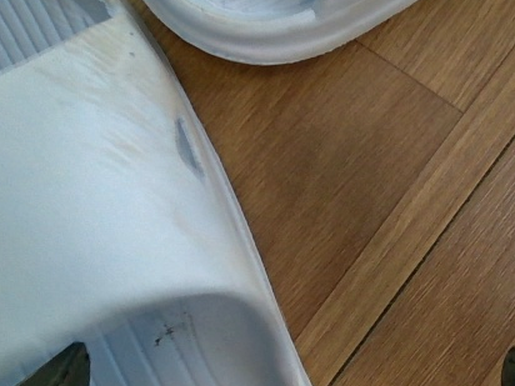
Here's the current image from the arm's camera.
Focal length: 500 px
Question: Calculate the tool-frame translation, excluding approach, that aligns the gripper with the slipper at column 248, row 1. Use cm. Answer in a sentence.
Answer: To center the slipper at column 248, row 1 on the tool axis, the gripper moves 1.0 cm left and 5.9 cm up.

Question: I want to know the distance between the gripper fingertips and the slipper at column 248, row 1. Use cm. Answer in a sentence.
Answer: From the end effector fingertips to the slipper at column 248, row 1 it is 11.2 cm.

